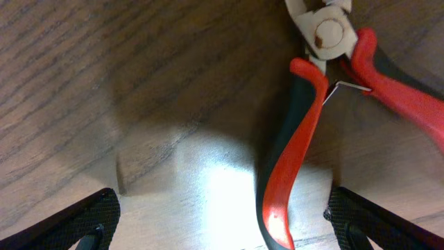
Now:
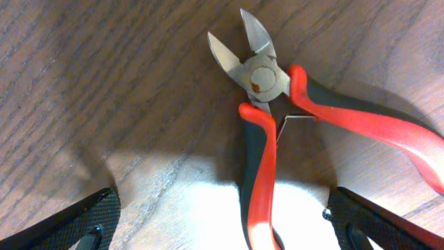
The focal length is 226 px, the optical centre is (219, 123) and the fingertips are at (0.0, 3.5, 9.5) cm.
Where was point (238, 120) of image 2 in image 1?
[286, 75]
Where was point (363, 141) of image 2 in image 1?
[406, 131]
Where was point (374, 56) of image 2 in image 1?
[442, 43]
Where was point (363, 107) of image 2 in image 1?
[424, 88]
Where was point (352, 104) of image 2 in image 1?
[414, 83]
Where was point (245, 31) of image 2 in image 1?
out of view
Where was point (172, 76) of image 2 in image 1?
[228, 12]
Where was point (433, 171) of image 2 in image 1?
out of view
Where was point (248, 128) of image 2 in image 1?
[296, 85]
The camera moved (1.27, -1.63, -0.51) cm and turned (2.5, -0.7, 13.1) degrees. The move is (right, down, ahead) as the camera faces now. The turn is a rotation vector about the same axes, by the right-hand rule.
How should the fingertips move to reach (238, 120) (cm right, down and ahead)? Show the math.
Match in image 1: (286, 75)
Lens distortion: small
Without the rotation = (286, 75) rotated by (-2.5, 0.7, -13.1) degrees = (277, 71)
Shift in y = 71 - 120 = -49 px
Pixels from centre = 71 - 123 = -52 px
Depth = (focal length · move down - pixels from centre · move ahead) / shift = (226 · (-1.63) - (-52) · (-0.51)) / (-49) = (-368.38 - 26.52) / (-49) = -394.9 / (-49) = 8.1 cm
Right of the camera = (x - centre x) · depth / focal length = (238 - 219) · 8.1 / 226 = 0.7 cm
Down from the camera = (y - centre y) · depth / focal length = (120 - 123) · 8.1 / 226 = -0.1 cm
From the fingertips = (right, down, depth) - fingertips = (0.7, -0.1, 8.1) - (0.0, 3.5, 9.5) = (0.7, -3.6, -1.4) cm
Between the fingers? no
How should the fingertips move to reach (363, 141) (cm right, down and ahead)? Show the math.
Match in image 1: (406, 131)
Lens distortion: small
Without the rotation = (406, 131) rotated by (-2.5, 0.7, -13.1) degrees = (408, 98)
Shift in x = 408 - 363 = 45 px
Pixels from centre = 408 - 219 = 189 px
Depth = (focal length · move right - pixels from centre · move ahead) / shift = (226 · 1.27 - 189 · (-0.51)) / 45 = (287.02 - (-96.39)) / 45 = 383.41 / 45 = 8.5 cm
Right of the camera = (x - centre x) · depth / focal length = (363 - 219) · 8.5 / 226 = 5.4 cm
Down from the camera = (y - centre y) · depth / focal length = (141 - 123) · 8.5 / 226 = 0.7 cm
From the fingertips = (right, down, depth) - fingertips = (5.4, 0.7, 8.5) - (0.0, 3.5, 9.5) = (5.4, -2.8, -1.0) cm
Between the fingers? no
